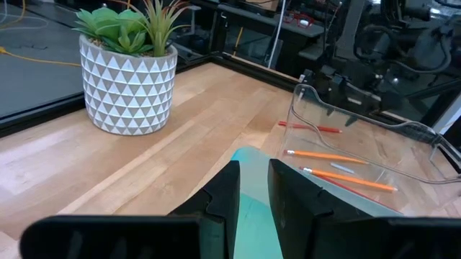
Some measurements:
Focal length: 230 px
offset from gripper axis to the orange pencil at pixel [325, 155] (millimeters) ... 166 right, then 138 down
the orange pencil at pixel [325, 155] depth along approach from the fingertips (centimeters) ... 30
